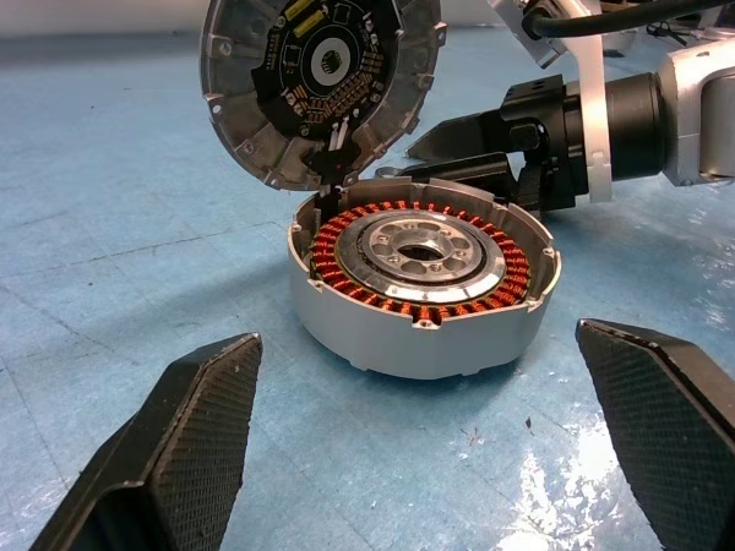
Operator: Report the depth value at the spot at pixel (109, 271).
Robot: It's 19.0 centimetres away.
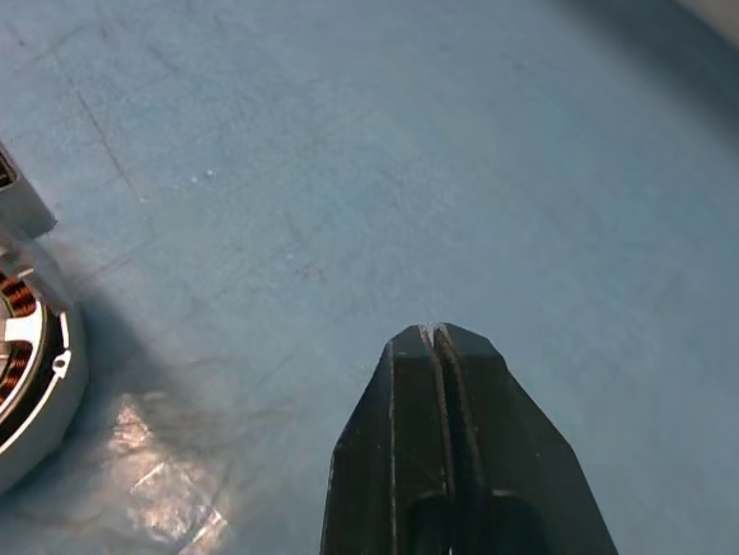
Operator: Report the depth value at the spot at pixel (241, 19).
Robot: It's 28.7 centimetres away.
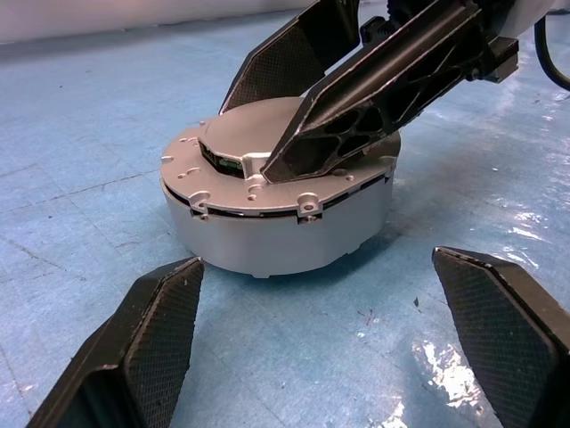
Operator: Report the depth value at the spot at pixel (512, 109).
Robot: It's 27.3 centimetres away.
